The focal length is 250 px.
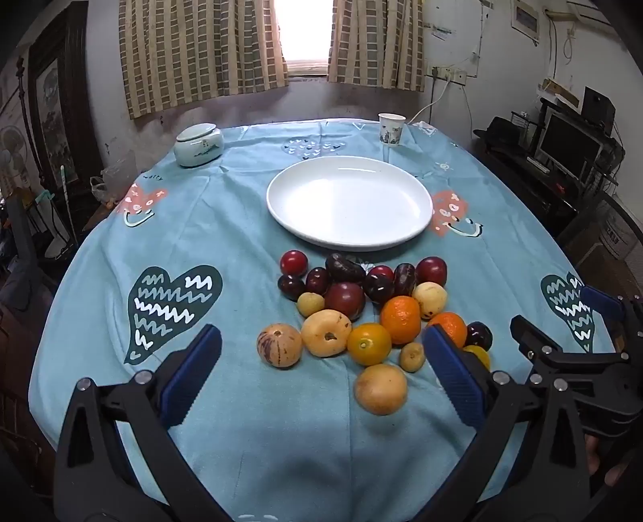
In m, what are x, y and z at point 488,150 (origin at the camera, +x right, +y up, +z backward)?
(0.929, 0.584, -1.055)

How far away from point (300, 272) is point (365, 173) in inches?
10.32

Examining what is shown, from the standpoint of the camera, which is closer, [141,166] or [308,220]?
[308,220]

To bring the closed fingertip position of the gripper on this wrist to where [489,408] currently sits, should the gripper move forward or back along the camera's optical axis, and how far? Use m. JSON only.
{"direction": "back", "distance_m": 0.078}

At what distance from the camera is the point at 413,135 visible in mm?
652

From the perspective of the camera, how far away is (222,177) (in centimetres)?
47.4

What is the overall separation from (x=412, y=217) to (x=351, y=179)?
0.463 feet

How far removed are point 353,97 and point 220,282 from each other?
1170 mm

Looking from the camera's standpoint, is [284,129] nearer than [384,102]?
Yes

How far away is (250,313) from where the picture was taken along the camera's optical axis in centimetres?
25.2

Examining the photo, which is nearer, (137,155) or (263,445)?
(263,445)

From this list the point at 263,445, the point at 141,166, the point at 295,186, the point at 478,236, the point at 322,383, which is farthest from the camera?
the point at 141,166

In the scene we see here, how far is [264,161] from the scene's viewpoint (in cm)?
52.4

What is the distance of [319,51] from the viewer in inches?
35.66

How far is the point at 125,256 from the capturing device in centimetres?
30.5

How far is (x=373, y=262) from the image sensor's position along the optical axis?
1.009ft

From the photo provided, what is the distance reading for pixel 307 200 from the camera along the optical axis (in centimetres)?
39.4

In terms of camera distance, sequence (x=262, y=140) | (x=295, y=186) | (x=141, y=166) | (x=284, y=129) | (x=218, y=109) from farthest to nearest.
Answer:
(x=141, y=166), (x=218, y=109), (x=284, y=129), (x=262, y=140), (x=295, y=186)

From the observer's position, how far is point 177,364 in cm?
7.3

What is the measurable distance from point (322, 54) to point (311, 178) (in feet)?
3.21

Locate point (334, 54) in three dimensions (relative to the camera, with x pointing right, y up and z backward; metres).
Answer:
(0.058, 0.876, -0.814)

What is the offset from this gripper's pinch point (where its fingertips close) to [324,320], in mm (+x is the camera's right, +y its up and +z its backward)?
(3, -22, -81)

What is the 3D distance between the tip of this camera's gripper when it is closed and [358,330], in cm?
8.0

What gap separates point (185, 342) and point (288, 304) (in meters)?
0.12

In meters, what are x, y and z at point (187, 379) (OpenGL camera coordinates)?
(-0.049, -0.045, -0.072)

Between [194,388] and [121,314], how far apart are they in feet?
0.88

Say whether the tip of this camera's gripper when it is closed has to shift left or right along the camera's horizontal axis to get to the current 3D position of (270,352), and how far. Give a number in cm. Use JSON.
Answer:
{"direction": "left", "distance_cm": 4.3}
